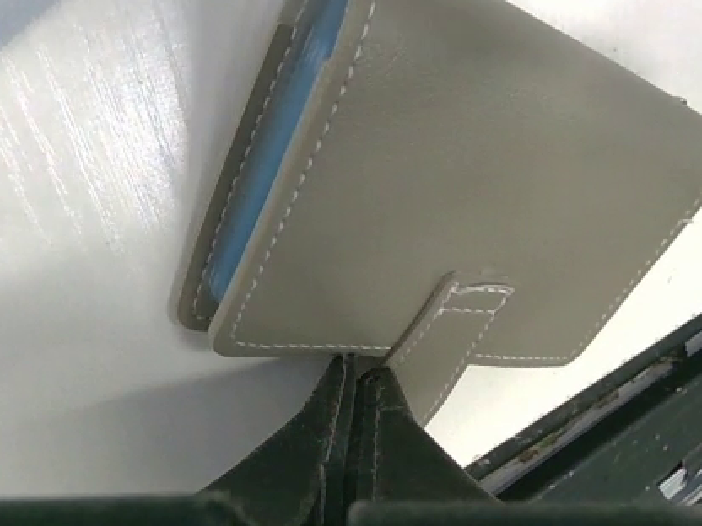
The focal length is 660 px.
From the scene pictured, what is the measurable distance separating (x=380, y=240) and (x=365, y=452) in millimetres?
40

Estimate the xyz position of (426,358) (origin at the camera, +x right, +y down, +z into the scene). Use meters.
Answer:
(0.016, 0.021, 0.142)

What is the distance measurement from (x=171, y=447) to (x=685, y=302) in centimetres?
17.5

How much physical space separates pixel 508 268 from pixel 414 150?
0.041 m

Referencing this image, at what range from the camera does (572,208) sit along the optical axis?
13.3cm

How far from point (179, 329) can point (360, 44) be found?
6.4cm

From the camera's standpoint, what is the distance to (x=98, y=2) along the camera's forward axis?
0.339 feet

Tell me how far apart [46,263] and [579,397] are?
165 millimetres

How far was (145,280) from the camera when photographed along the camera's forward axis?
0.121m

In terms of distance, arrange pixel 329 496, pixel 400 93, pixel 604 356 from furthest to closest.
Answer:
pixel 604 356, pixel 400 93, pixel 329 496

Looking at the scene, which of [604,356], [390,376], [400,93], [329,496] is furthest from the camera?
[604,356]

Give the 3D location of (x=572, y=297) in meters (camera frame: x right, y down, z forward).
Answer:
(0.052, 0.008, 0.152)

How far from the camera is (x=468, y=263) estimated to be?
13.0 centimetres

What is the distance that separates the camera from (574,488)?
22.5 cm

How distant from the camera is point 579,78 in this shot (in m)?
0.116

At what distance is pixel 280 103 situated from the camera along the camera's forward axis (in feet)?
0.365

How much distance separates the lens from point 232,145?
118mm

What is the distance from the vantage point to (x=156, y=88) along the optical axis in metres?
0.111

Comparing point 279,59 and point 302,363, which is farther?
point 302,363

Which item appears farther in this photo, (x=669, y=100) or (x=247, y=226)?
(x=669, y=100)

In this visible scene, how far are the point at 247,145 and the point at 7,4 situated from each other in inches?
1.57

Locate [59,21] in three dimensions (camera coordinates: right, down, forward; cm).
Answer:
(-4.3, -3.6, 10.2)
